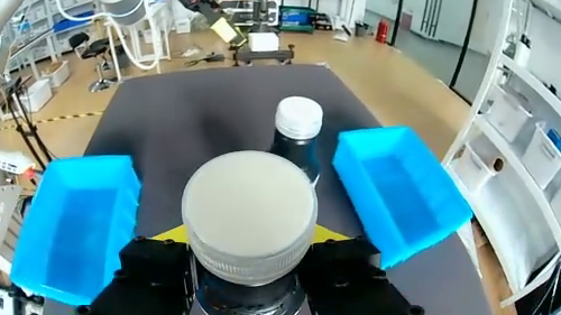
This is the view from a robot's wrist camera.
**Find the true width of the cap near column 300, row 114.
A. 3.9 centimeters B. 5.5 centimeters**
A. 3.9 centimeters

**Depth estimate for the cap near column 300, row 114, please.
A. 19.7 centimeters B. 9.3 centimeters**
A. 19.7 centimeters

